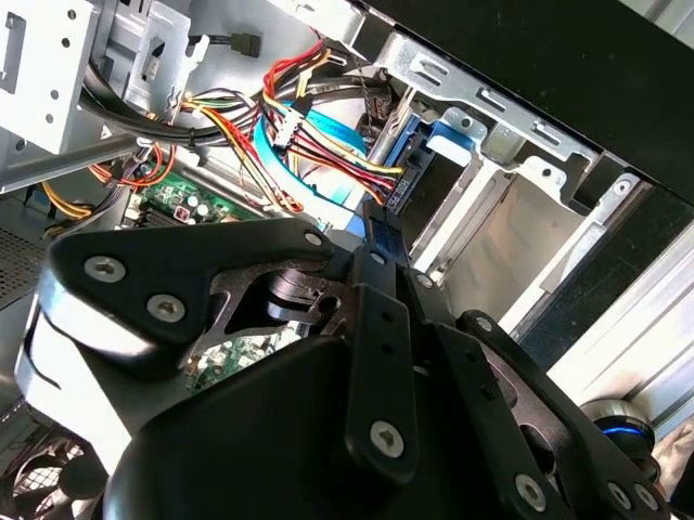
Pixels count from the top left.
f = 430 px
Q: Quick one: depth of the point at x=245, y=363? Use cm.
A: 38.6 centimeters.
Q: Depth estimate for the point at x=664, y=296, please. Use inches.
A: Around 13.4 inches.
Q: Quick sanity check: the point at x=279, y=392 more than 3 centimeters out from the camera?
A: yep
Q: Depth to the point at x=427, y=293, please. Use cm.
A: That's 12.4 centimeters.
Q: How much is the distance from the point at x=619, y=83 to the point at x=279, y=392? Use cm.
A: About 13.6 centimeters apart.
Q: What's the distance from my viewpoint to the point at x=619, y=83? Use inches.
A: Estimated at 5.1 inches.
